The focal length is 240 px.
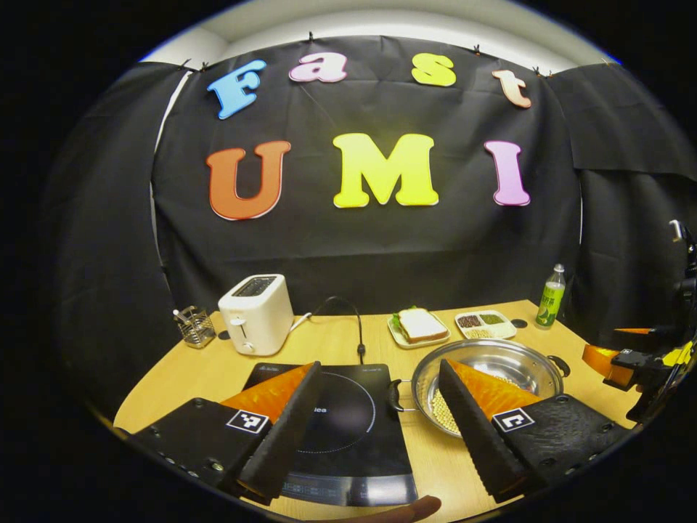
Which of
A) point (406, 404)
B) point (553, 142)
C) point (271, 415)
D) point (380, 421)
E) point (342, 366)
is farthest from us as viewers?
point (553, 142)

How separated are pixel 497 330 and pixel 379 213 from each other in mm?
542

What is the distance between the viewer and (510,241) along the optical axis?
0.700 metres

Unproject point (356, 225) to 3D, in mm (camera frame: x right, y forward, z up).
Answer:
(23, 754, 134)

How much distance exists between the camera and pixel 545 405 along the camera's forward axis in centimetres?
4.9

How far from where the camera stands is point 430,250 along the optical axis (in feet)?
2.479

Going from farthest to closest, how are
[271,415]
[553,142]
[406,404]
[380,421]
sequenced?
1. [553,142]
2. [406,404]
3. [380,421]
4. [271,415]

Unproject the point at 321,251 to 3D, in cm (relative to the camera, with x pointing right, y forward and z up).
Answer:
(-8.9, 76.8, 3.7)

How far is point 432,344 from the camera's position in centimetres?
50.0

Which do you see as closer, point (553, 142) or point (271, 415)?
point (271, 415)

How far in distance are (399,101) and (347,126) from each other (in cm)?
23.5

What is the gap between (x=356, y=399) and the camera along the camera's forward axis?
0.995 ft

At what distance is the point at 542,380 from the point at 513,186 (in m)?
0.742

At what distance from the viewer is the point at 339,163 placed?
0.702 metres

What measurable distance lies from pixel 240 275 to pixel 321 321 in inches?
13.60

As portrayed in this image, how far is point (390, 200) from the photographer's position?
743 mm

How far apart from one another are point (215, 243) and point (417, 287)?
73.7 cm

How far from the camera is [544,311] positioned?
1.472ft

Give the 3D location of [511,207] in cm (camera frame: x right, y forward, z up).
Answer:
(58.5, 67.4, 23.2)

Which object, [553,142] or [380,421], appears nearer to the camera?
[380,421]

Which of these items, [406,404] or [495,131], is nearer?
[406,404]

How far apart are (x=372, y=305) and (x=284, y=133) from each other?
75.5cm

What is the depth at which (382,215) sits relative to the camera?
746 mm
